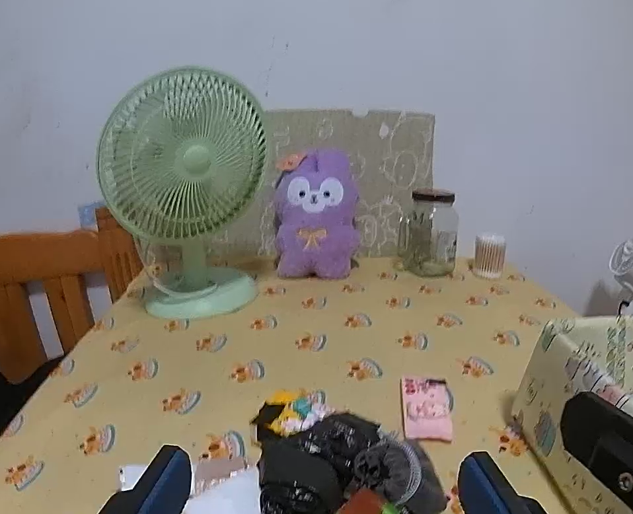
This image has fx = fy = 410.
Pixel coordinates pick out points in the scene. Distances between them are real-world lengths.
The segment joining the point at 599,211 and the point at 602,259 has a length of 12 centimeters.
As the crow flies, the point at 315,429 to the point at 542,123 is 77 centimeters.
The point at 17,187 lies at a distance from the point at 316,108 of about 63 centimeters.
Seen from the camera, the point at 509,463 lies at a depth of 25 centimeters.
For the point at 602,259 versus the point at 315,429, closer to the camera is the point at 315,429.
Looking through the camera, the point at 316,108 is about 70 centimeters away.
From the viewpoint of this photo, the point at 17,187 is 68 centimeters away.
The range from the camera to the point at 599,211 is 77 centimeters.
